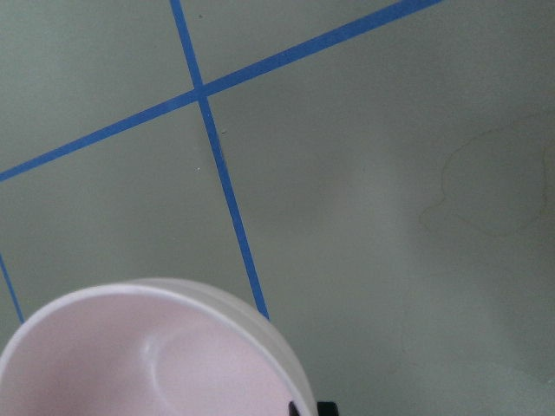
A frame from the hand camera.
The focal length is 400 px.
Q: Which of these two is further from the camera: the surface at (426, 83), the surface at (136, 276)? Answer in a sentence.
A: Ranking the surface at (426, 83) and the surface at (136, 276) by depth, the farther comes out as the surface at (136, 276).
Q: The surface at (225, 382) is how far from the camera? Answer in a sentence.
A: The distance from the camera to the surface at (225, 382) is 7.6 in.
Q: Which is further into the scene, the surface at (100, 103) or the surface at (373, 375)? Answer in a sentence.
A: Comparing how far the surface at (100, 103) and the surface at (373, 375) are from the camera, the farther is the surface at (100, 103).
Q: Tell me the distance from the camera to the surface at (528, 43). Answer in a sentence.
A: The range from the camera to the surface at (528, 43) is 9.6 in.
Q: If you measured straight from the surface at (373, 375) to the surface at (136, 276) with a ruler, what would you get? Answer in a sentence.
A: Between the surface at (373, 375) and the surface at (136, 276), the distance is 10.3 in.
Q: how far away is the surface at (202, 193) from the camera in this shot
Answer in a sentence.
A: The camera depth at the surface at (202, 193) is 14.7 in.
